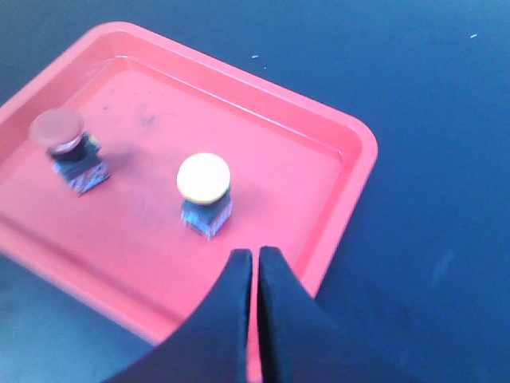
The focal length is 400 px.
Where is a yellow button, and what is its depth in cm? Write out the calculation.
Position in the image: (204, 173)
Opposite edges: (177, 178), (229, 178)
Size in the image = 229 - 177 = 52 px
Real size ≈ 3.8 cm
Depth = focal length * real size / size in the image = 400 * 3.8 / 52 = 29.2 cm
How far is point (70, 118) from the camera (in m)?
0.310
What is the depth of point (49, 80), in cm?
39.3
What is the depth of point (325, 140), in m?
0.404
